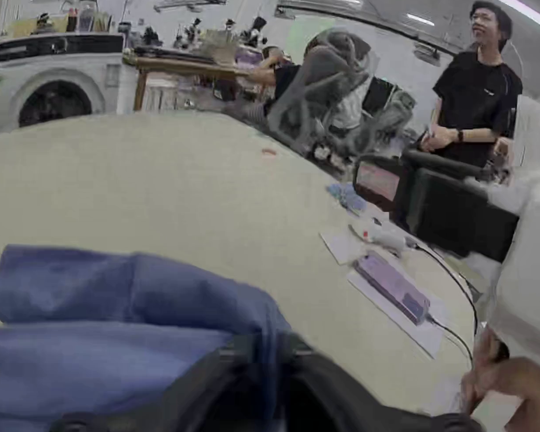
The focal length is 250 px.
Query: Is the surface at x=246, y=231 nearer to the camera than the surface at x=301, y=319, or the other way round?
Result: surface at x=301, y=319
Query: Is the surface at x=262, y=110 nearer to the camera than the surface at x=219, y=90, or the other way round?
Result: surface at x=262, y=110
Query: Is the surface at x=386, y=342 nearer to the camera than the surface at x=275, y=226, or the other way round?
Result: surface at x=386, y=342
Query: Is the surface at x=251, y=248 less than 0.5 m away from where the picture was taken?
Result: Yep
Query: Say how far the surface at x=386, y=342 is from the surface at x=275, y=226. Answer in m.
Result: 0.267
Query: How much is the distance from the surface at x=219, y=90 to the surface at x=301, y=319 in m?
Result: 4.130
